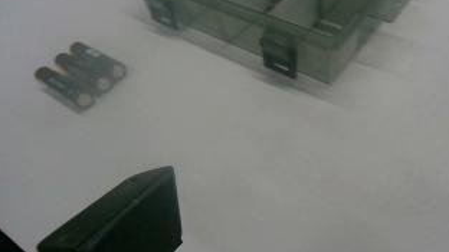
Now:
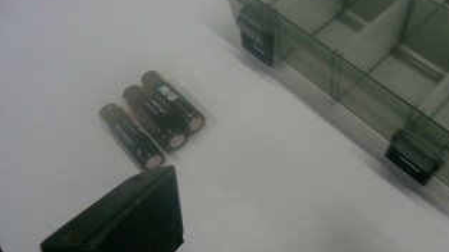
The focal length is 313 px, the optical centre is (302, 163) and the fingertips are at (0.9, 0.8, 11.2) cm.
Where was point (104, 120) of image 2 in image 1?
[39, 78]
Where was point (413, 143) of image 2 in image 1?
[272, 40]
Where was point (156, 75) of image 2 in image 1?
[82, 45]
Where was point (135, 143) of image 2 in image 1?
[67, 85]
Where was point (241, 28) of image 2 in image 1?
[148, 3]
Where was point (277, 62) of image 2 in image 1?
[182, 28]
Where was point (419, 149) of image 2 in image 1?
[275, 42]
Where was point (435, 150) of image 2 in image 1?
[285, 39]
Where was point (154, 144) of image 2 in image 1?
[84, 87]
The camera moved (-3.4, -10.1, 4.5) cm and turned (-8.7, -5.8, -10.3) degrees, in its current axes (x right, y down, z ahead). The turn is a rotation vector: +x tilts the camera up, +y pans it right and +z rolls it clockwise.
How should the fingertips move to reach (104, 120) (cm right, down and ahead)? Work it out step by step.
Match in image 1: (39, 78)
Lens distortion: small
With the camera's turn undone = (39, 78) rotated by (8.7, 5.8, 10.3) degrees = (97, -10)
Shift in y = -10 − 120 = -130 px
Pixels from centre = -10 − 163 = -173 px
Depth = (focal length × move down − pixels from centre × move ahead) ÷ shift = (313 × (-10.1) − (-173) × 4.5) ÷ (-130) = (-3161.3 − (-778.5)) ÷ (-130) = -2382.8 ÷ (-130) = 18.3 cm
Right of the camera ≈ -11.7 cm
Down from the camera ≈ -2.6 cm
Offset = (right, down, depth) − fingertips = (-11.7, -2.6, 18.3) − (0.9, 0.8, 11.2) = (-12.6, -3.4, 7.1) cm
Is that point where the fingertips would close? no
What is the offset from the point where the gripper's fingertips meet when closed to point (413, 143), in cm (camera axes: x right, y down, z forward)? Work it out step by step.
Match in image 1: (272, 40)
Lens distortion: small
With the camera's turn undone = (272, 40) rotated by (8.7, 5.8, 10.3) degrees = (331, -19)
Shift in y = -19 − 143 = -162 px
Pixels from centre = -19 − 163 = -182 px
Depth = (focal length × move down − pixels from centre × move ahead) ÷ shift = (313 × (-10.1) − (-182) × 4.5) ÷ (-162) = (-3161.3 − (-819)) ÷ (-162) = -2342.3 ÷ (-162) = 14.5 cm
Right of the camera = (x − centre x) × depth ÷ focal length = (413 − 302) × 14.5 ÷ 313 = 5.1 cm
Down from the camera = (y − centre y) × depth ÷ focal length = (143 − 163) × 14.5 ÷ 313 = -0.9 cm
Offset = (right, down, depth) − fingertips = (5.1, -0.9, 14.5) − (0.9, 0.8, 11.2) = (4.2, -1.7, 3.3) cm
Is that point where the fingertips would close? no
